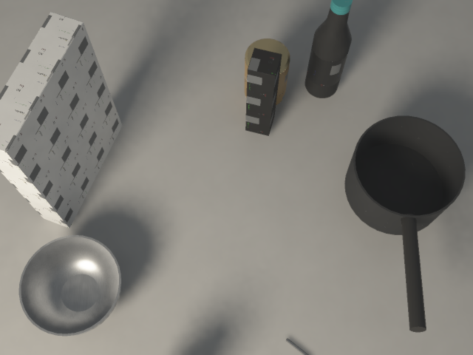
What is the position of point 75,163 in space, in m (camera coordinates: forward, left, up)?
(0.906, 0.244, 0.021)

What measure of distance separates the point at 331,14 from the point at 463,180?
1.044ft

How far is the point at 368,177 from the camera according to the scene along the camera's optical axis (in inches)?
39.39

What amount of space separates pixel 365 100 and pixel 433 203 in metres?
0.217

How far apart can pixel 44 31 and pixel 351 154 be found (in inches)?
20.92

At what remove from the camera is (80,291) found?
3.040 ft

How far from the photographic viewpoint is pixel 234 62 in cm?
109.4

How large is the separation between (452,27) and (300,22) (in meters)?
0.286

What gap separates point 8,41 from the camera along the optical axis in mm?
1112

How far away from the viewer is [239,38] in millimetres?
1115

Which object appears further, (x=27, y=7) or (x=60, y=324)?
(x=27, y=7)

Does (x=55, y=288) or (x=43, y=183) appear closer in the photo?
(x=43, y=183)

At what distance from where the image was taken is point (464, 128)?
1041 mm

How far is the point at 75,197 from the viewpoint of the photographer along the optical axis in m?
0.948

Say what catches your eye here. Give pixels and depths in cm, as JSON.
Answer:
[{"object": "bowl", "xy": [70, 285], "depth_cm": 93.0}, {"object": "bottle", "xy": [329, 51], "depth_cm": 93.5}]

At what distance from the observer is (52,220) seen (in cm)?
96.2

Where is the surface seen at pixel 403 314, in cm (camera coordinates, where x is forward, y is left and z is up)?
(91.7, -25.7, -21.0)

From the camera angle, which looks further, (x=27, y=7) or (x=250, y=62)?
(x=27, y=7)
